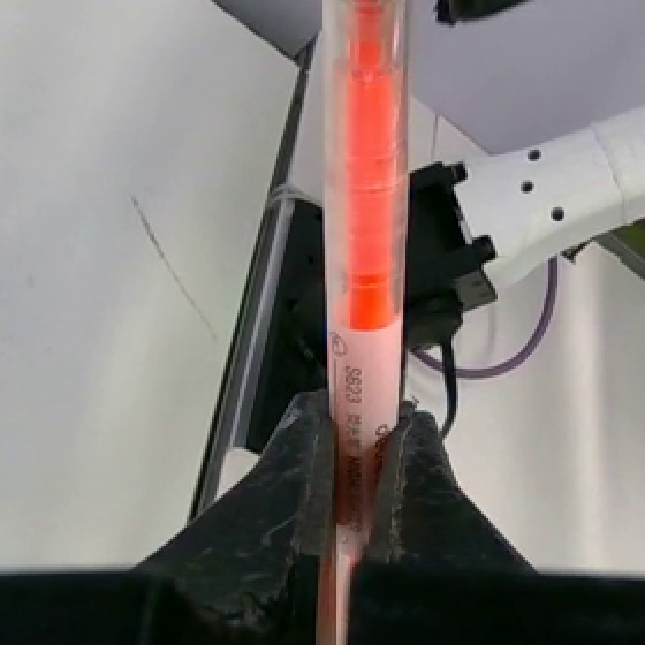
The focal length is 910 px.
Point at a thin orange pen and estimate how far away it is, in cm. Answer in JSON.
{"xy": [362, 132], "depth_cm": 10.3}
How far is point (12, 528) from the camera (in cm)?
40.6
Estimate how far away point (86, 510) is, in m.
0.434
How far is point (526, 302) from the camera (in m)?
0.791
